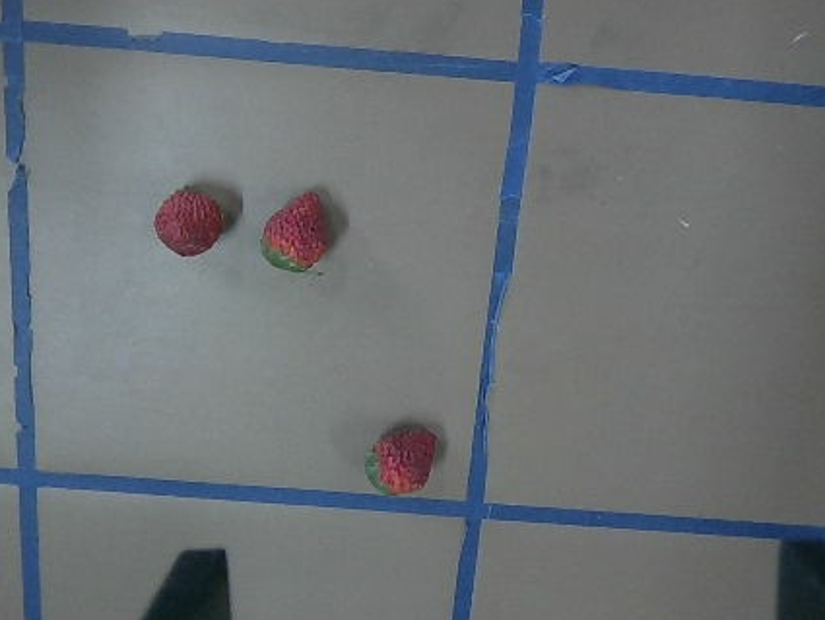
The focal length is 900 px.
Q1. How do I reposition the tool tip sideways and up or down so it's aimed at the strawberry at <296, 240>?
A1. Move 7.8cm to the left and 3.1cm up to align with the strawberry at <296, 240>.

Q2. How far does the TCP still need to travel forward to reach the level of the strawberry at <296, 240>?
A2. 26.7cm or so.

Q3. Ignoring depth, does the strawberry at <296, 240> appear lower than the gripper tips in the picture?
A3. No.

